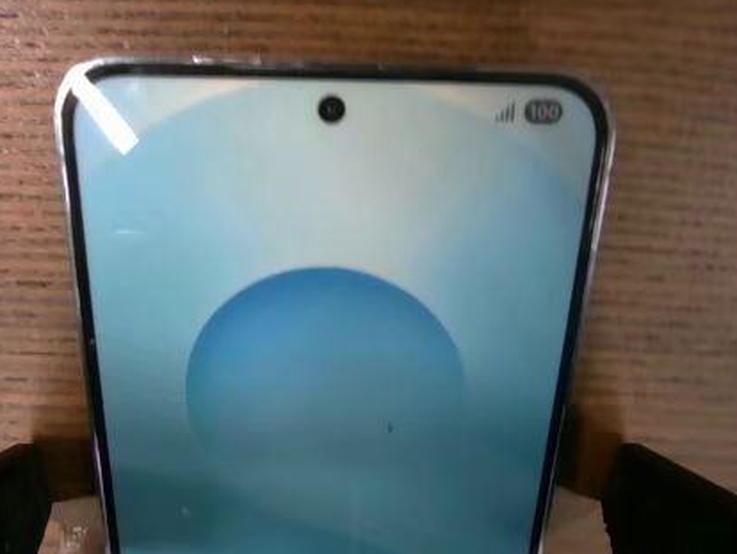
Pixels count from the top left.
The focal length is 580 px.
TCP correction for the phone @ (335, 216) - 0.1 centimetres right, 4.5 centimetres up
